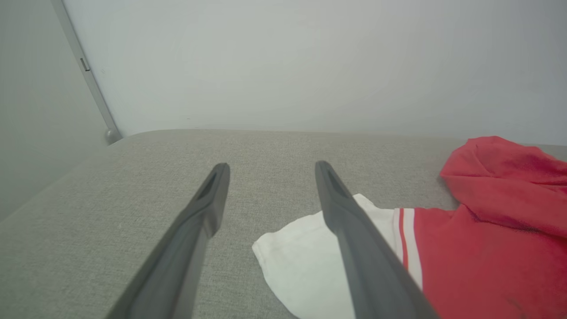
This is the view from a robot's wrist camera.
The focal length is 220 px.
i need the depth for the surface at (x=236, y=154)
Use centimeters. Round it.
Answer: 35
depth from camera for the surface at (x=177, y=77)
Use centimeters. Round it.
Answer: 62
Is it the surface at (x=280, y=115) or the surface at (x=202, y=201) that's farther from the camera?
Answer: surface at (x=280, y=115)
Tell me if the surface at (x=57, y=249) is beyond 10 centimetres from the camera. (Y/N)
Answer: Y.
Can you estimate how far the surface at (x=280, y=115) is from the surface at (x=236, y=154)? Use centimeters. Round it.
Answer: 31
Does the camera see the surface at (x=289, y=66) from a shorter distance than the surface at (x=146, y=117)? (Y/N)
Answer: Y.
